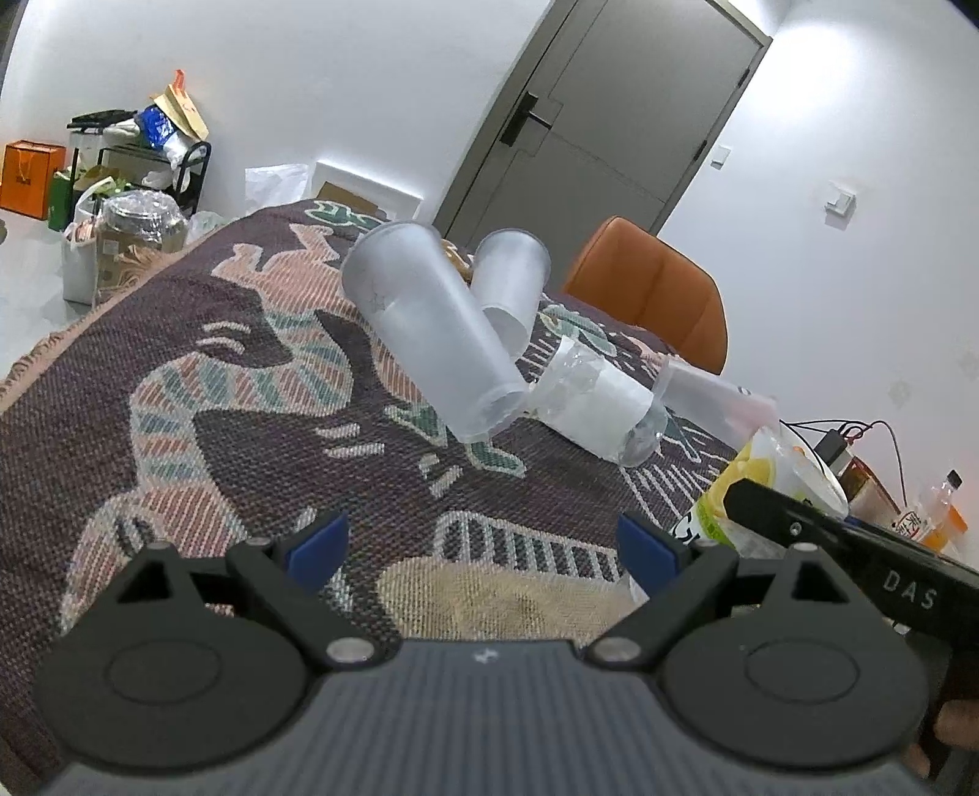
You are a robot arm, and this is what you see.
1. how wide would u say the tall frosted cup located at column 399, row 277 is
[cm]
6.5
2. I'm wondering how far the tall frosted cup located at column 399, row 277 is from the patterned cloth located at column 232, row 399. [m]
0.131
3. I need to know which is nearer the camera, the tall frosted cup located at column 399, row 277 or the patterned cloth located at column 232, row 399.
patterned cloth
